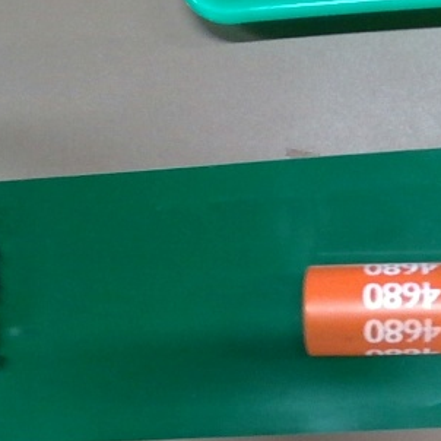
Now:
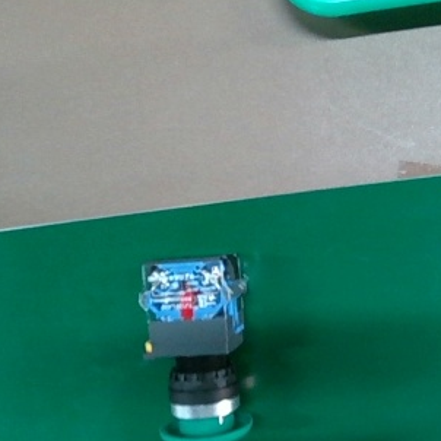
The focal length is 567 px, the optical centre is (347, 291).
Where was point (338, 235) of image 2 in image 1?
[211, 203]
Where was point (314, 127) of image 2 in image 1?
[215, 116]
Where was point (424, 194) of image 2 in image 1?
[280, 173]
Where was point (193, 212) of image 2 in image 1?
[94, 179]
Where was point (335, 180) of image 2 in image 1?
[231, 162]
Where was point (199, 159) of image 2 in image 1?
[116, 139]
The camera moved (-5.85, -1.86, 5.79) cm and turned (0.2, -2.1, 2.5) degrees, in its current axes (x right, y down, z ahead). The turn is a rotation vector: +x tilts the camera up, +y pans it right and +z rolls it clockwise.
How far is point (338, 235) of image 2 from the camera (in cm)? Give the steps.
In image 1: (211, 203)
Lens distortion: small
Without the rotation = (211, 203) rotated by (-0.2, 2.1, -2.5) degrees = (229, 211)
Parallax in x = 229 - 338 = -109 px
Pixels from centre = 229 - 347 = -118 px
Depth = (focal length * move right - pixels from centre * move ahead) / parallax = (567 * (-5.85) - (-118) * 5.79) / (-109) = (-3316.95 - (-683.22)) / (-109) = -2633.73 / (-109) = 24.2 cm
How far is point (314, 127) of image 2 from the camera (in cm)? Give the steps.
In image 1: (215, 116)
Lens distortion: small
Without the rotation = (215, 116) rotated by (-0.2, 2.1, -2.5) degrees = (229, 125)
Parallax in x = 229 - 314 = -85 px
Pixels from centre = 229 - 347 = -118 px
Depth = (focal length * move right - pixels from centre * move ahead) / parallax = (567 * (-5.85) - (-118) * 5.79) / (-85) = (-3316.95 - (-683.22)) / (-85) = -2633.73 / (-85) = 31.0 cm
